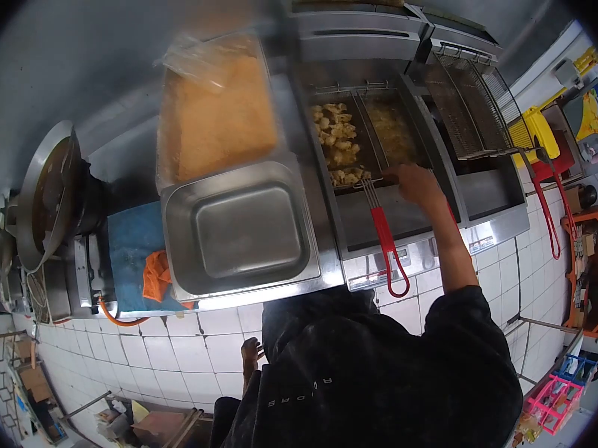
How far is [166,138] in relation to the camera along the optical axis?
52.6 cm

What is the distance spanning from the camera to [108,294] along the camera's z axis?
581 millimetres

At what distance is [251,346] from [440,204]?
24.78 inches

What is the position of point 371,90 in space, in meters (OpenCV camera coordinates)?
(0.264, -0.481, 0.693)

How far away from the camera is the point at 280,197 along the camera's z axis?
1.878 ft

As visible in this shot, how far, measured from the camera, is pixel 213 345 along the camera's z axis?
4.339ft

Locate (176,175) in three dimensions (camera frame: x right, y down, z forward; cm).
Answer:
(-33.3, -13.4, 55.3)

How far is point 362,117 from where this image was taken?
65.8 cm

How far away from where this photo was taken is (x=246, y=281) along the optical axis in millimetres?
553

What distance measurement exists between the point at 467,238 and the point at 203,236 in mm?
1050

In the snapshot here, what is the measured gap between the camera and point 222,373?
4.235 feet

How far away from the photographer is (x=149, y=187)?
67.2cm

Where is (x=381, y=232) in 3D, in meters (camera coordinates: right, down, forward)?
(0.184, 0.020, 0.488)

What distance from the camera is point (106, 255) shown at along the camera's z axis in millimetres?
598

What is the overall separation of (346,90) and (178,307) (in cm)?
86.5

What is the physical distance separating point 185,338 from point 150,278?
108.2 centimetres

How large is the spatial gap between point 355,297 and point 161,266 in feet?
1.63

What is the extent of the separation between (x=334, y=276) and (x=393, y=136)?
517mm
